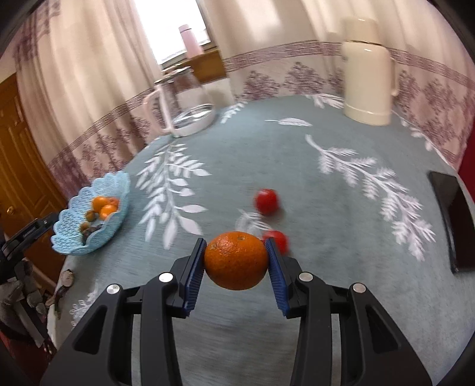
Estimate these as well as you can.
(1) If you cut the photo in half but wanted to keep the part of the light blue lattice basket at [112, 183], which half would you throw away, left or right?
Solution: Right.
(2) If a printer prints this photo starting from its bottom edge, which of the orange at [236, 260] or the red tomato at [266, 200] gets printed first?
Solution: The orange.
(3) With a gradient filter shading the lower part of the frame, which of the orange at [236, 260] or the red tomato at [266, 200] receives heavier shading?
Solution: The orange.
